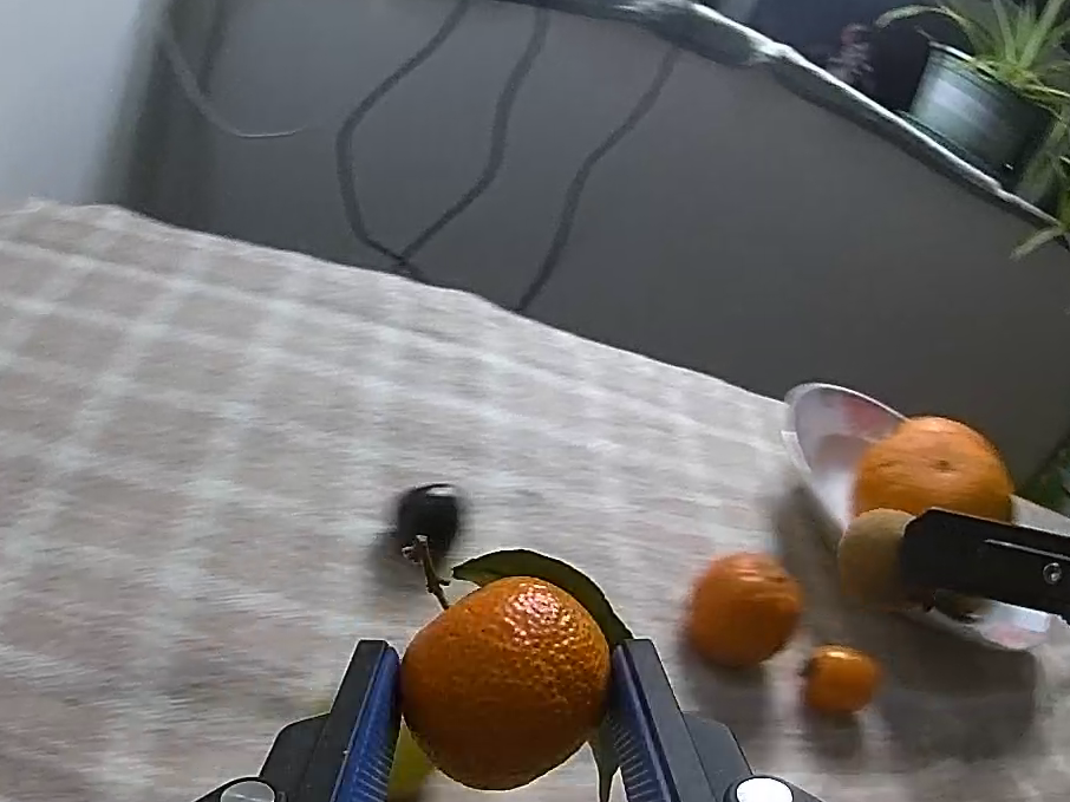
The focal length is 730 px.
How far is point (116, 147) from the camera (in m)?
0.446
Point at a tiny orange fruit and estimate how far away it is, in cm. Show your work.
Pixel: (745, 602)
Edge pixels: (736, 668), (753, 554)
Span in pixels = √((753 - 736)² + (668 - 554)²) = 115 px
Actual span ≈ 3.8 cm
Depth = focal length × actual span / span in pixels = 730 × 3.8 / 115 = 24.1 cm
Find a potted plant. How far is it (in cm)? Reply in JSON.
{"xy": [1002, 96], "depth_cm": 56.2}
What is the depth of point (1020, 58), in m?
0.560
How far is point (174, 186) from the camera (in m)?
0.557
